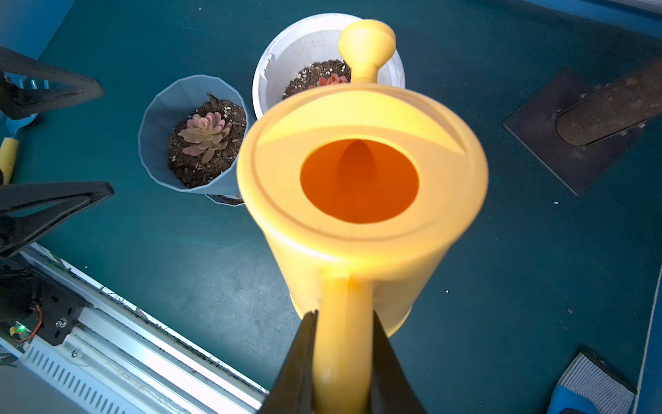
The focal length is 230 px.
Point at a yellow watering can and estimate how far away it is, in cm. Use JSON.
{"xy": [405, 204], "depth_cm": 7.8}
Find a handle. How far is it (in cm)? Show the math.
Position in the image: (343, 335)
Edge pixels: (314, 344), (372, 346)
Apparent span = √((372 - 314)² + (346 - 344)²) = 58 px
Actual span ≈ 1.4 cm
Depth = focal length × actual span / apparent span = 230 × 1.4 / 58 = 5.6 cm
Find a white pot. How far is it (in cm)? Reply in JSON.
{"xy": [304, 45], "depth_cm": 29.3}
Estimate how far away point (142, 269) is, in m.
0.386
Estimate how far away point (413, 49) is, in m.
0.421
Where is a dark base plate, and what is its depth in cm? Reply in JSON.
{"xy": [578, 164], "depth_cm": 36.3}
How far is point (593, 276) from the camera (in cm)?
33.7
